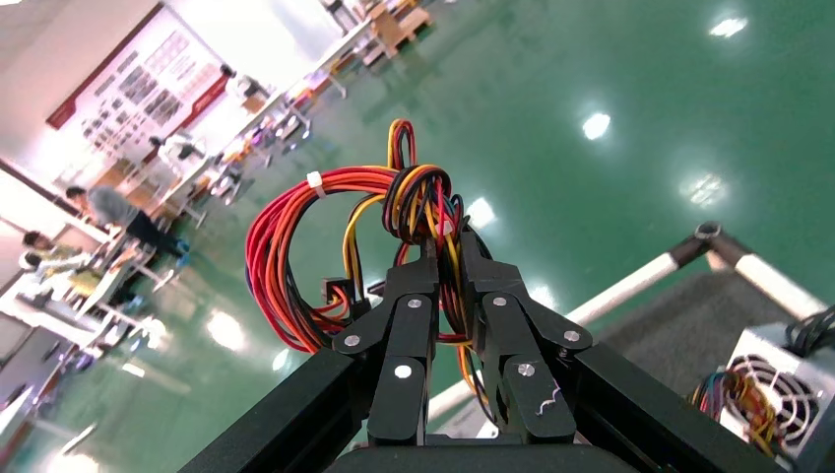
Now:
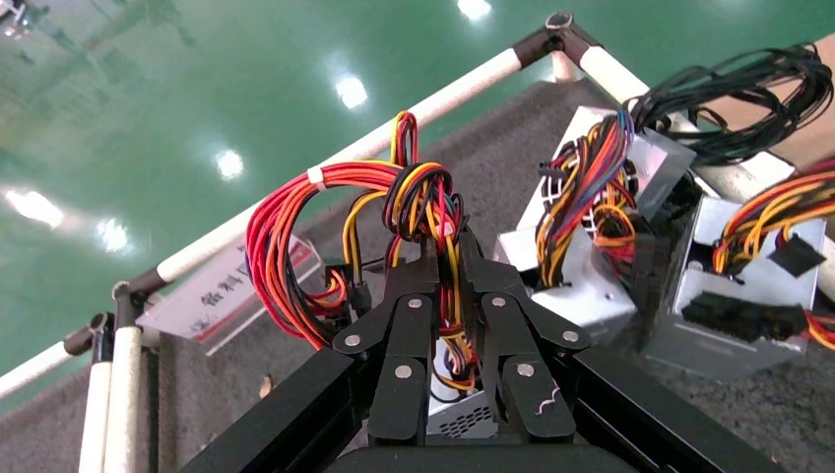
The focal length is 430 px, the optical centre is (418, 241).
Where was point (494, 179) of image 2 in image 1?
[666, 365]
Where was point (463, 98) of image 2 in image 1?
[628, 294]
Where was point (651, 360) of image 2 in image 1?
out of view
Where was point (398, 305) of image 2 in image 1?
on the gripper
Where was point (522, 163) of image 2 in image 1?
[692, 349]
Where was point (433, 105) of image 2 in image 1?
[601, 302]
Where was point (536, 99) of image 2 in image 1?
[695, 288]
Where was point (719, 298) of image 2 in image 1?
out of view
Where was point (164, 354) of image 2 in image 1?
out of view
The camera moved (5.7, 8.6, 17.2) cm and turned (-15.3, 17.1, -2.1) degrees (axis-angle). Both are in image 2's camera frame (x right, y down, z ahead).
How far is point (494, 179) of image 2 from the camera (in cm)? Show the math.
Same point in image 1: (666, 365)
Lens distortion: small
With the camera's turn undone = (666, 365) rotated by (15.3, -17.1, 2.1) degrees = (508, 245)
Disparity in y = 245 - 179 = 66 px
Pixels from centre = 245 - 241 = 4 px
Depth = (focal length · move down - pixels from centre · move ahead) / disparity = (430 · 8.6 - 4 · 17.2) / 66 = (3698 - 68.8) / 66 = 3629.2 / 66 = 55.0 cm
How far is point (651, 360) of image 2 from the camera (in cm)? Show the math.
Same point in image 1: out of view, so can't triangulate
Depth ≈ 37.5 cm
